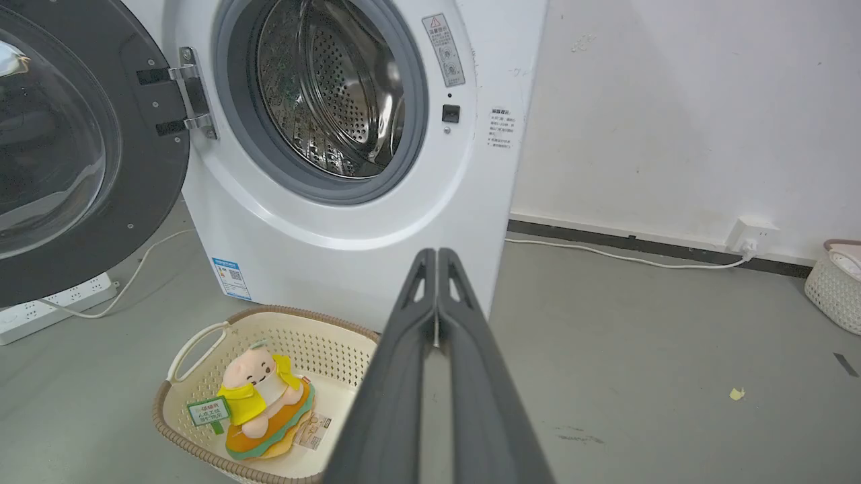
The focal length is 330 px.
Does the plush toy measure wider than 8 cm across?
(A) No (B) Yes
(B)
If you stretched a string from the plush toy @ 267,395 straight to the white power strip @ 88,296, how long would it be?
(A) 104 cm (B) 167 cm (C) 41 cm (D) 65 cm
(D)
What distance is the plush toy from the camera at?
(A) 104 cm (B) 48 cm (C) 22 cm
(B)
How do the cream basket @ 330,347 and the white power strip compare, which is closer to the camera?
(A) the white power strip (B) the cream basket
(B)
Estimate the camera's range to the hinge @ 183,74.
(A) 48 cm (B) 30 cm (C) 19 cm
(A)
